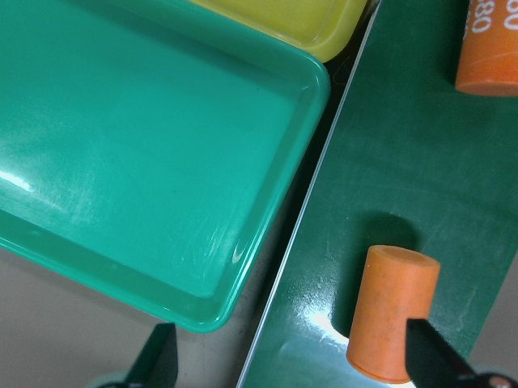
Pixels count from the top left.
Counting everything to the gripper's left as seen by the camera, is the orange cylinder at pixel (400, 275) one of the things counted? no
Would pushing the orange cylinder at pixel (400, 275) toward the gripper mean moving it leftward in the camera's view? yes
